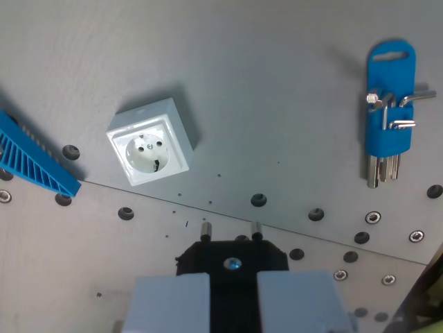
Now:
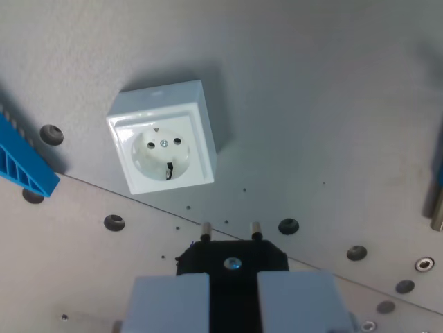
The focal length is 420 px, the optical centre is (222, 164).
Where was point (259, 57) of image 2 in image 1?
[211, 75]
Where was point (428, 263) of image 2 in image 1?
[375, 216]
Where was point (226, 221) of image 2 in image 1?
[210, 202]
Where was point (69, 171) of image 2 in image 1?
[87, 178]
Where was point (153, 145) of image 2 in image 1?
[142, 148]
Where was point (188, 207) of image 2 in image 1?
[179, 194]
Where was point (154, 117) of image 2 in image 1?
[138, 128]
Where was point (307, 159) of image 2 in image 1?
[262, 145]
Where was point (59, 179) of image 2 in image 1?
[80, 184]
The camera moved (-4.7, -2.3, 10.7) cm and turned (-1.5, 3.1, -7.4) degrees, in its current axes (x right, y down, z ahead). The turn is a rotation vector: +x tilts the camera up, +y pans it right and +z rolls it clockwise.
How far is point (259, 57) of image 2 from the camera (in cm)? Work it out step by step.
Match in image 1: (211, 75)
Lens distortion: small
With the camera's turn undone = (211, 75) rotated by (1.5, -3.1, 7.4) degrees = (201, 61)
Shift in x = 201 - 259 = -58 px
Pixels from centre = 201 - 222 = -21 px
Depth = (focal length * move right - pixels from centre * move ahead) / shift = (420 * (-4.7) - (-21) * 10.7) / (-58) = (-1974 - (-224.7)) / (-58) = -1749.3 / (-58) = 30.2 cm
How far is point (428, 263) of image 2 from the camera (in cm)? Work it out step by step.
Match in image 1: (375, 216)
Lens distortion: small
With the camera's turn undone = (375, 216) rotated by (1.5, -3.1, 7.4) degrees = (342, 221)
Shift in x = 342 - 428 = -86 px
Pixels from centre = 342 - 222 = 120 px
Depth = (focal length * move right - pixels from centre * move ahead) / shift = (420 * (-4.7) - 120 * 10.7) / (-86) = (-1974 - 1284) / (-86) = -3258 / (-86) = 37.9 cm
